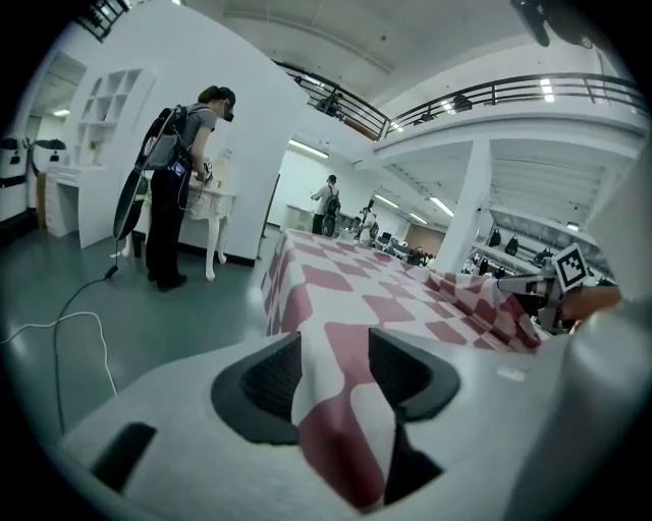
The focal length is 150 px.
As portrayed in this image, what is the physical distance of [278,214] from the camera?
12.962 feet

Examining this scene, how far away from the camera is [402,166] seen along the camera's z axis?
3175mm

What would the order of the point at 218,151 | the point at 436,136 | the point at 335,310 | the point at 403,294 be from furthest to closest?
1. the point at 436,136
2. the point at 218,151
3. the point at 403,294
4. the point at 335,310

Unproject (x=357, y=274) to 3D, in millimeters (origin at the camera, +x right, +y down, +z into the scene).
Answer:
(60, 34, 332)

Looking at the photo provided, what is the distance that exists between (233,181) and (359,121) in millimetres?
3350

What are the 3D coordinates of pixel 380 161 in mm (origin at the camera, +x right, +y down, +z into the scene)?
(1105, -2130, 2944)

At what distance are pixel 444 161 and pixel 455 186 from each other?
104.7 centimetres

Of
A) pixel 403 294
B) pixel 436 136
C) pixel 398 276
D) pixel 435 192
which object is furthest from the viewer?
pixel 435 192

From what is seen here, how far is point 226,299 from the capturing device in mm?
1042

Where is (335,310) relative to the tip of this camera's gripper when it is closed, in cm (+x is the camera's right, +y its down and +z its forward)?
(-0.1, 1.1, 7.4)

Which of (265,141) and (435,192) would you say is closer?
(265,141)

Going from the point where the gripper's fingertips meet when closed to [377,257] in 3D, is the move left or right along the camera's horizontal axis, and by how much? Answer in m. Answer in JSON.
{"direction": "right", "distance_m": 0.181}

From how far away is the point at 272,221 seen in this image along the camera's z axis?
3.97 metres

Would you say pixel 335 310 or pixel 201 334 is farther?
pixel 201 334

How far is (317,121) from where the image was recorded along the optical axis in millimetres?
2569

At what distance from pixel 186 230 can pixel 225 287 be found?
794 millimetres

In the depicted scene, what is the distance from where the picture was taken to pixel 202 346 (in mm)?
634

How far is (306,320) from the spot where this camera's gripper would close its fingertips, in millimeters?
56

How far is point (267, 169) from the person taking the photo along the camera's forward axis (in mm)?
1395

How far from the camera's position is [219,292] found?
3.522 feet

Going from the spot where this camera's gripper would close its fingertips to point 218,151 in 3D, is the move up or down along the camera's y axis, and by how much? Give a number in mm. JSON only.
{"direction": "up", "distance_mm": 1098}

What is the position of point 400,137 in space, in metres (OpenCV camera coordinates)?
(1.273, -2.172, 2.196)

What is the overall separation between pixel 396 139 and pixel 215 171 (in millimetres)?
2941

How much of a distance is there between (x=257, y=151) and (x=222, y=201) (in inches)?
26.75

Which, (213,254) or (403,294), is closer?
(403,294)

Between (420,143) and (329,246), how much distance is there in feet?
8.83

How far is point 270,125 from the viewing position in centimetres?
122.3
